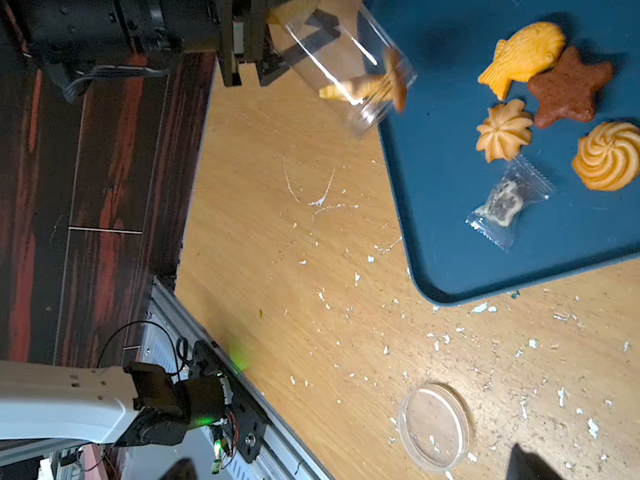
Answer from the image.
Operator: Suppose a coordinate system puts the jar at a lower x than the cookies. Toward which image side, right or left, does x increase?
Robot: right
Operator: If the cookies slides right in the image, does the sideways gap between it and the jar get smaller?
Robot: no
